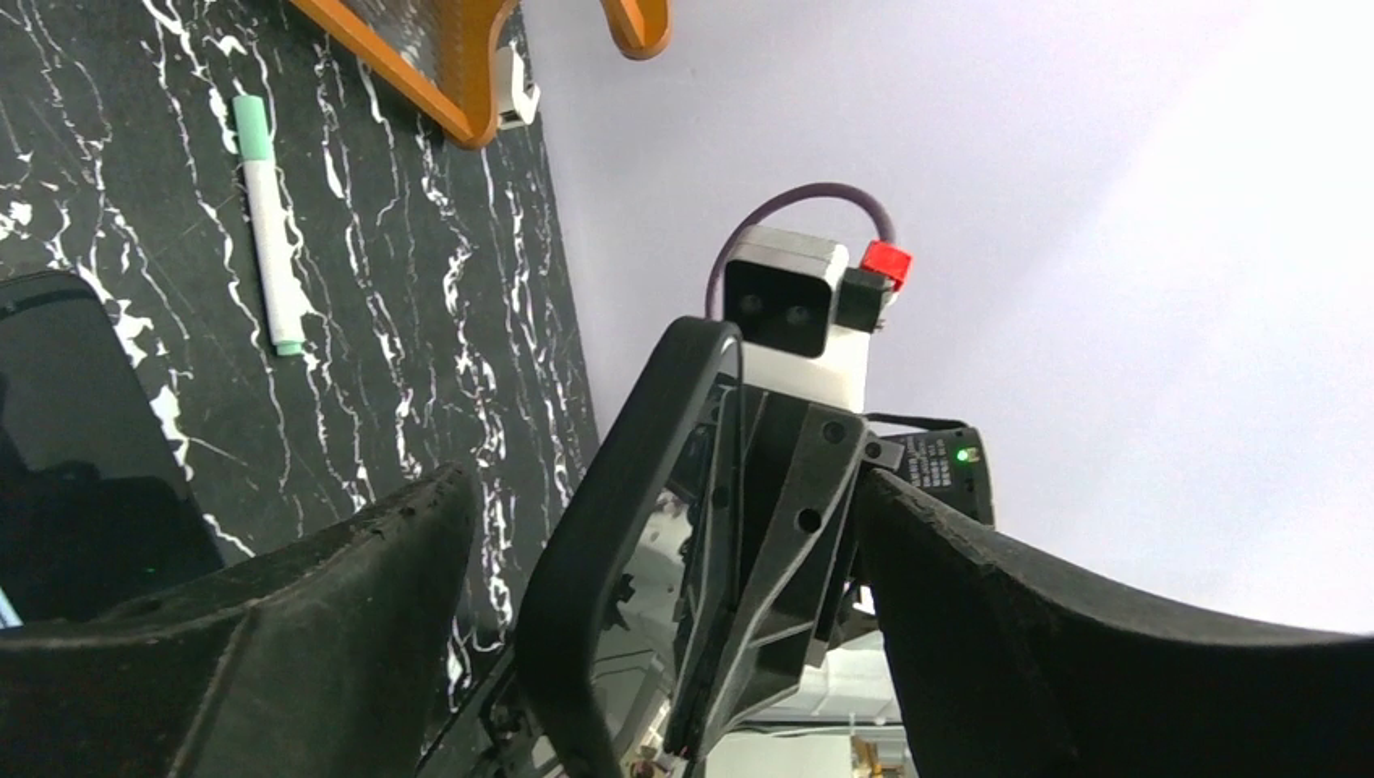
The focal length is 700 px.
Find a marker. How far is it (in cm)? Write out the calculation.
Pixel: (284, 299)
Endpoints: (250, 95), (292, 355)
Apparent size = √((292 − 250)² + (355 − 95)²) = 263 px
Physical size ≈ 12.3 cm
Distance = focal length × physical size ÷ apparent size = 700 × 12.3 ÷ 263 = 32.7 cm
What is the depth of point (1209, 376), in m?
0.669
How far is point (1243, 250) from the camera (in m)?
0.632
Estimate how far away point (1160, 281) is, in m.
0.656
